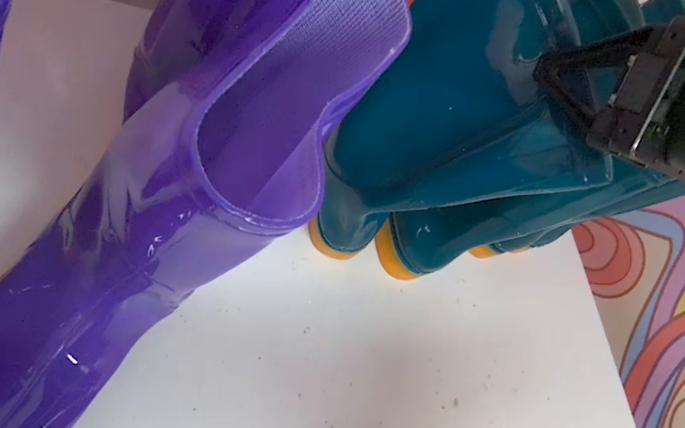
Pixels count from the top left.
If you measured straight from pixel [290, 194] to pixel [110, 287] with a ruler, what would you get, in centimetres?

~16 cm

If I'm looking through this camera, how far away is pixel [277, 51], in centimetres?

~23 cm

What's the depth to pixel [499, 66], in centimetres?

~40 cm

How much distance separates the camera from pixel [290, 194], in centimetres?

~21 cm

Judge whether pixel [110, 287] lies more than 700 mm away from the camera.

no

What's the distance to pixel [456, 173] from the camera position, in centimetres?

~43 cm

